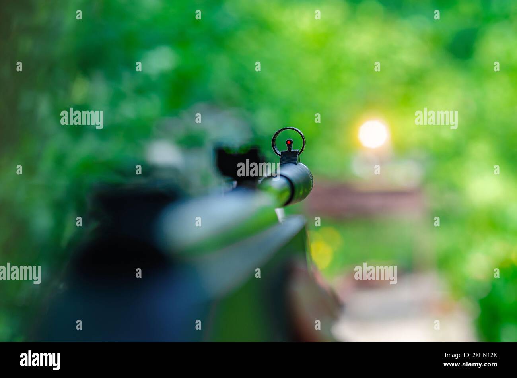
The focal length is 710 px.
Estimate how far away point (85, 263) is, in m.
0.38
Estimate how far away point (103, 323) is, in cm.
35.4
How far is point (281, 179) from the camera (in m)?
0.36
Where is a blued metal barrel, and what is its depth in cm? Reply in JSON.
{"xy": [289, 184], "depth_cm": 35.9}
